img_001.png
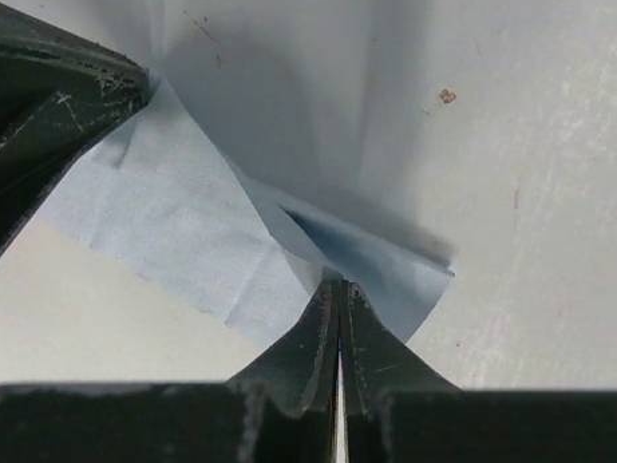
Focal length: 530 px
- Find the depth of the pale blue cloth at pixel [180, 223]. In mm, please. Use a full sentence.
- The pale blue cloth at pixel [180, 223] sits 189 mm from the camera.
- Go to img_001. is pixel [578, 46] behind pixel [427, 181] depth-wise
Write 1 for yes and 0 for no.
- 0
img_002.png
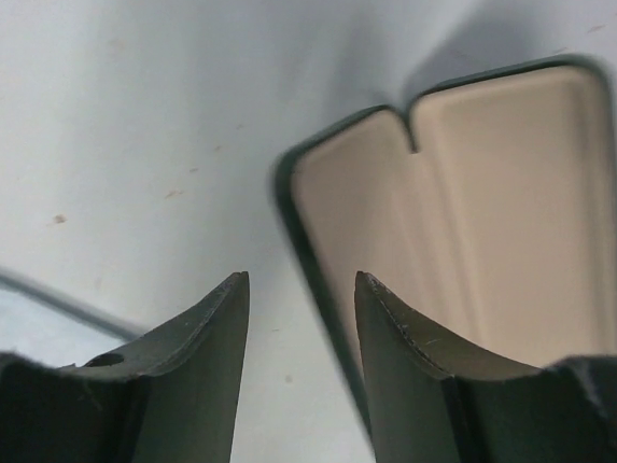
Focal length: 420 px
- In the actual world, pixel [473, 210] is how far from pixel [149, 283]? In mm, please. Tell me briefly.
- Straight-line distance, pixel [473, 210] to pixel [149, 283]: 165 mm.
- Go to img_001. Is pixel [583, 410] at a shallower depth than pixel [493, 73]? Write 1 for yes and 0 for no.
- 1
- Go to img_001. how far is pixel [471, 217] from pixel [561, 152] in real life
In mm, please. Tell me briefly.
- The straight-line distance between pixel [561, 152] and pixel [471, 217] is 32 mm.
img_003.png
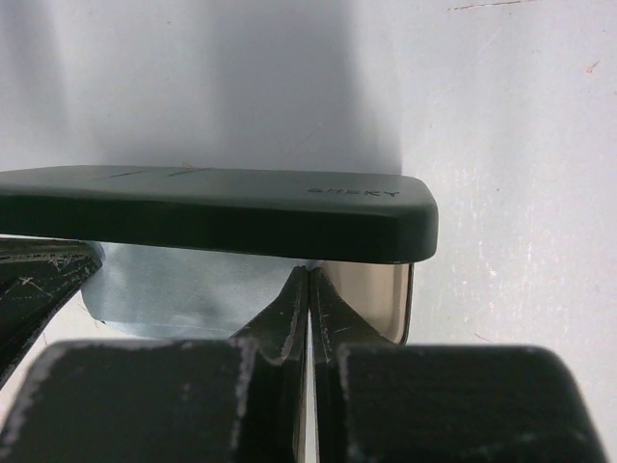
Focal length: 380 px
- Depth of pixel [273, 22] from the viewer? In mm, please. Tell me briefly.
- The distance between the lens and pixel [273, 22] is 165 mm.
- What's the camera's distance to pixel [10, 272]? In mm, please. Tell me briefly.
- The camera is separated from pixel [10, 272] by 132 mm.
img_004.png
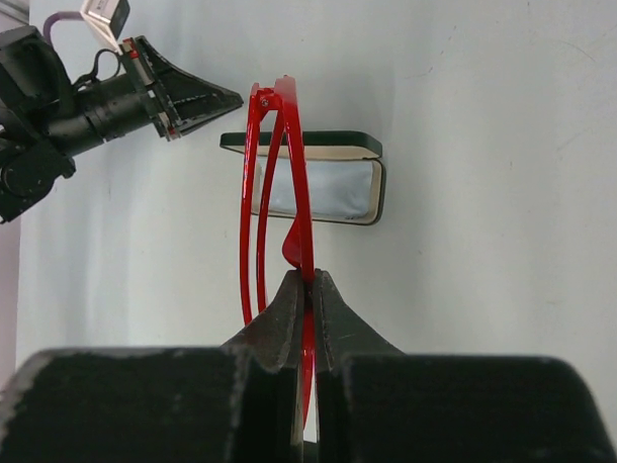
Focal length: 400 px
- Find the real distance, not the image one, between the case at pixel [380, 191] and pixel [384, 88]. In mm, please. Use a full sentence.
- The distance from the case at pixel [380, 191] to pixel [384, 88] is 112 mm.
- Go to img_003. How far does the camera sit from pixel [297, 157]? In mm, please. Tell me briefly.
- The distance from the camera to pixel [297, 157] is 174 mm.
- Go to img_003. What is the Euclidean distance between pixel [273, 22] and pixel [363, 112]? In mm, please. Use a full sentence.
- The actual distance between pixel [273, 22] and pixel [363, 112] is close to 56 mm.
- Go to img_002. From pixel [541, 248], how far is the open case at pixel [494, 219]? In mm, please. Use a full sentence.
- The distance of pixel [541, 248] from the open case at pixel [494, 219] is about 30 mm.
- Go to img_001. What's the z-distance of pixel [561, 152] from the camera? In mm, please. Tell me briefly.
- From the lens, pixel [561, 152] is about 144 mm away.
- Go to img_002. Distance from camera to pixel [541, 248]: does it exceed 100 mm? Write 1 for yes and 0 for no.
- 1
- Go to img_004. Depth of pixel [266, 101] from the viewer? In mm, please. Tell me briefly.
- Pixel [266, 101] is at a depth of 133 mm.
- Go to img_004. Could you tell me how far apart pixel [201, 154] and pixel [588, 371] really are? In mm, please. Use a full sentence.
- The vector from pixel [201, 154] to pixel [588, 371] has a length of 490 mm.
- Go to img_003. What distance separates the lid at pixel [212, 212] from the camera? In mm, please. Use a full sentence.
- The estimated depth of the lid at pixel [212, 212] from the camera is 97 mm.
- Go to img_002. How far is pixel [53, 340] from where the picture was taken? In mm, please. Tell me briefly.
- In camera coordinates, pixel [53, 340] has a depth of 229 mm.
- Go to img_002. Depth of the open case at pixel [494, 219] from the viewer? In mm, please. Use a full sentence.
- From where the picture was taken, the open case at pixel [494, 219] is about 203 mm away.
